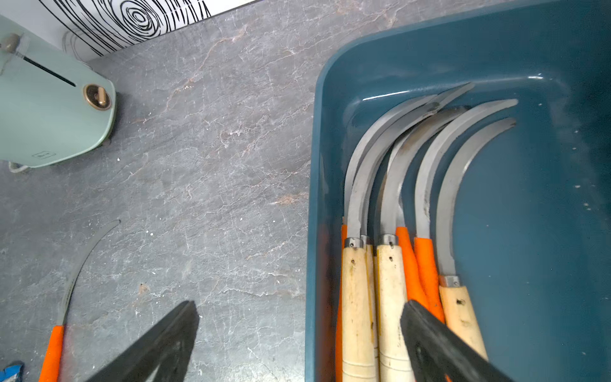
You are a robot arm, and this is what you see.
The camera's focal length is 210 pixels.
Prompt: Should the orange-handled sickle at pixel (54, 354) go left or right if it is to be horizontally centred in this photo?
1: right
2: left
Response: 1

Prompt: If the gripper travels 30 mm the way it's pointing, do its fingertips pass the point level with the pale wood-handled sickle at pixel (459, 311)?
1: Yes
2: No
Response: 2

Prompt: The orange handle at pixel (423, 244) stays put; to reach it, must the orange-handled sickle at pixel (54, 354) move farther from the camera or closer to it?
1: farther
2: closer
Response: 2

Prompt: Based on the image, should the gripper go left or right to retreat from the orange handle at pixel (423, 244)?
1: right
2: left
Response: 2

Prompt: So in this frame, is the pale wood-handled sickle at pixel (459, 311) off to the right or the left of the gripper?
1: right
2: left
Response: 1

